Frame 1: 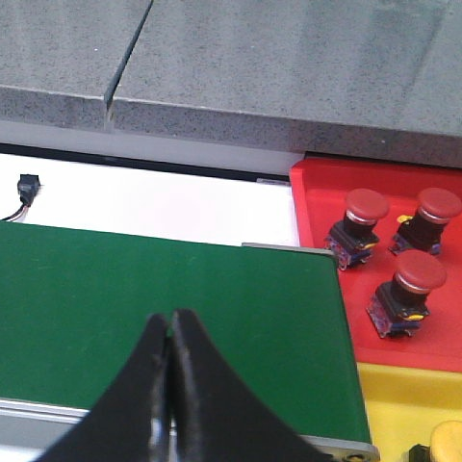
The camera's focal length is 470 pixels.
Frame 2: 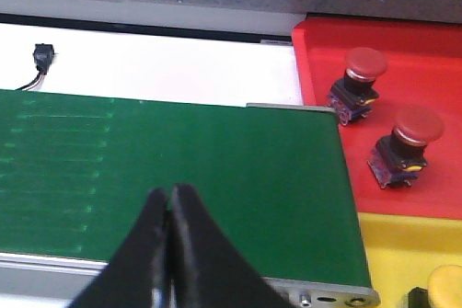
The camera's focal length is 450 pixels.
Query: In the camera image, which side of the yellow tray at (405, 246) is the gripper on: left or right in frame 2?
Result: left
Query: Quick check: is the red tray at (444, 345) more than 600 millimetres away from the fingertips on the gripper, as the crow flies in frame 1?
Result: no
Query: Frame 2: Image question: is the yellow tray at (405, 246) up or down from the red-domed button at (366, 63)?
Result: down
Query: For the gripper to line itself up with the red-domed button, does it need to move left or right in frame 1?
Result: right
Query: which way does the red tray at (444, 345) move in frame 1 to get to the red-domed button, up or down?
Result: up
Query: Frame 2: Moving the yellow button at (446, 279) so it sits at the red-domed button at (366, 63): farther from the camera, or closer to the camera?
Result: farther
